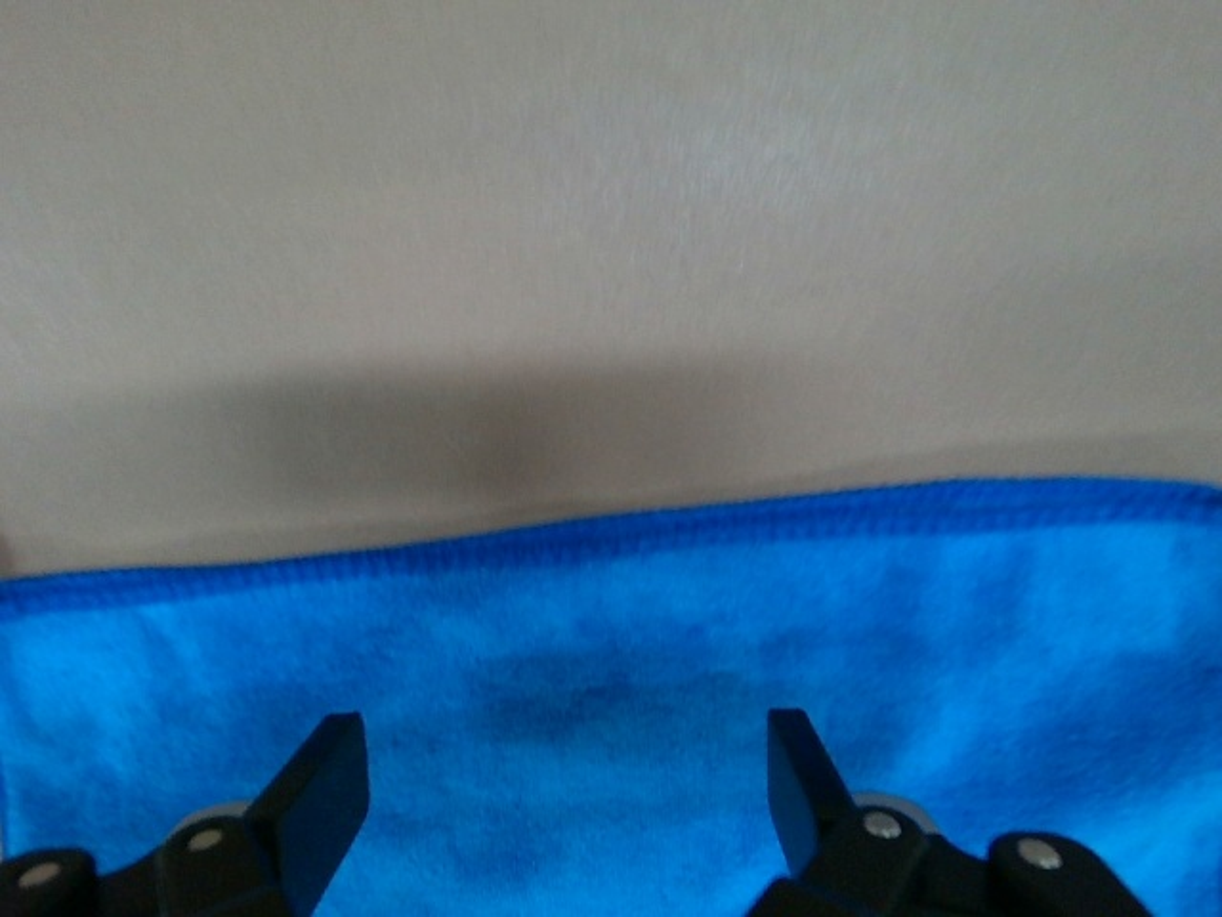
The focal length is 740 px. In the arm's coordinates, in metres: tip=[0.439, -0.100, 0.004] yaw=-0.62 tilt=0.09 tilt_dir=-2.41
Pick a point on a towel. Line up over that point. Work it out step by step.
Towel: pixel (631, 631)
Where the gripper would land: (570, 707)
Gap right in the image ≈ 0.014 m
Gap up in the image ≈ 0.020 m
Image right, in the arm's axes = (cos(yaw), sin(yaw)) = (cos(-0.62), sin(-0.62)) = (0.814, -0.581)
Image up, in the arm's axes = (-sin(yaw), cos(yaw)) = (0.581, 0.814)
Move = gap right × image right + gap up × image up = 0.014 × (0.814, -0.581) + 0.020 × (0.581, 0.814) = (0.023, 0.008) m
New position = tip + move = (0.439, -0.100) + (0.023, 0.008) = (0.462, -0.092) m
Length of the move = √(0.023² + 0.008²) = 0.024 m
Lined up already (within 0.02 m)? 0.024 ≥ 0.02, so no
